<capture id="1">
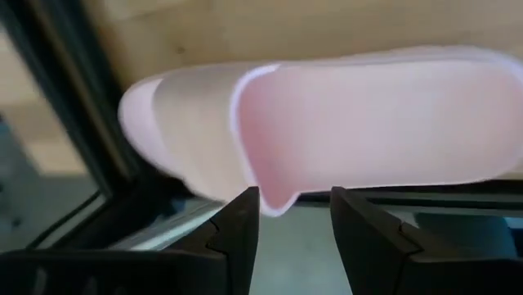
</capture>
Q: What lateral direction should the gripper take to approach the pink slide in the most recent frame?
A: right
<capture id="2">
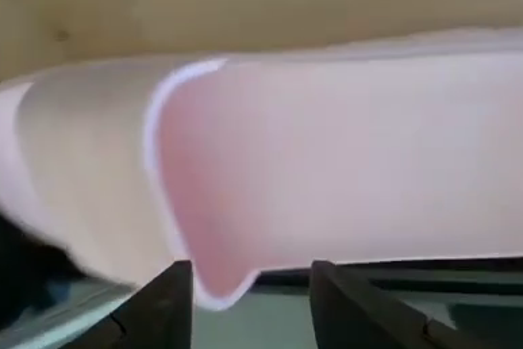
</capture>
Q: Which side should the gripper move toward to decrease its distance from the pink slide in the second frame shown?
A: right
